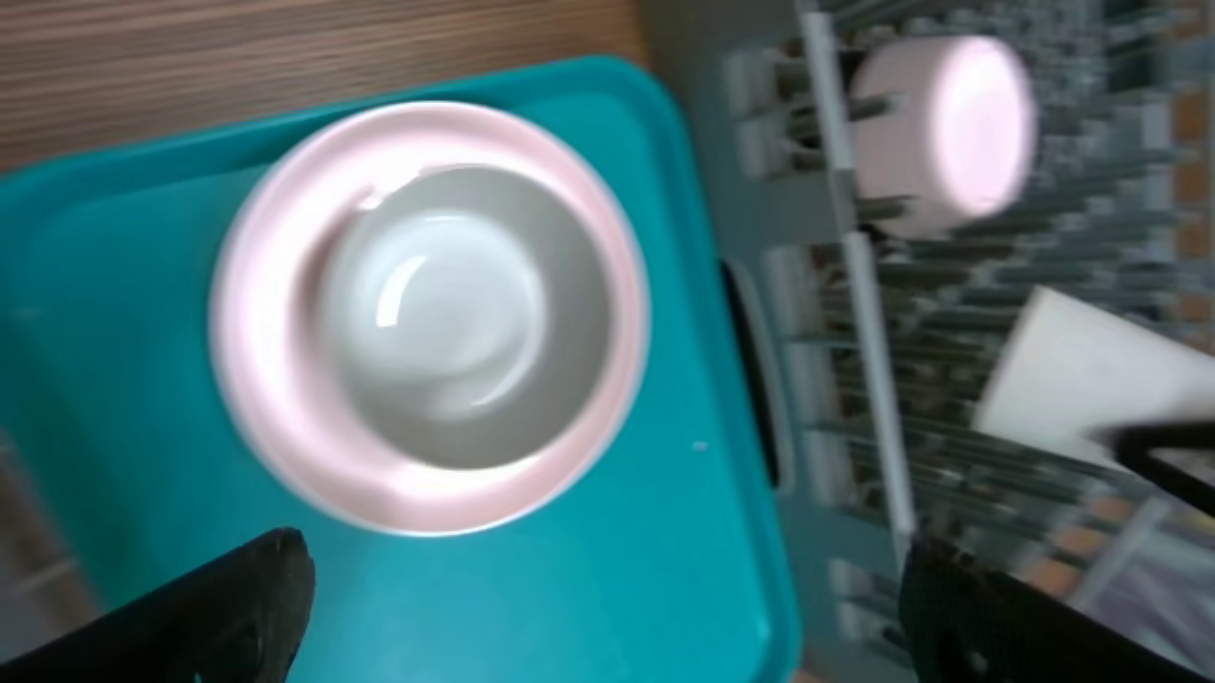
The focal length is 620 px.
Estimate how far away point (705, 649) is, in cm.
38.6
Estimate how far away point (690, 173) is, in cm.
33.2
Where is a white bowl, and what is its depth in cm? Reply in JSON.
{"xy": [431, 296], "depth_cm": 27.8}
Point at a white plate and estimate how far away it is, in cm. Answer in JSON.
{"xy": [376, 486], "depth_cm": 26.6}
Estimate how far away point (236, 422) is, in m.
0.244
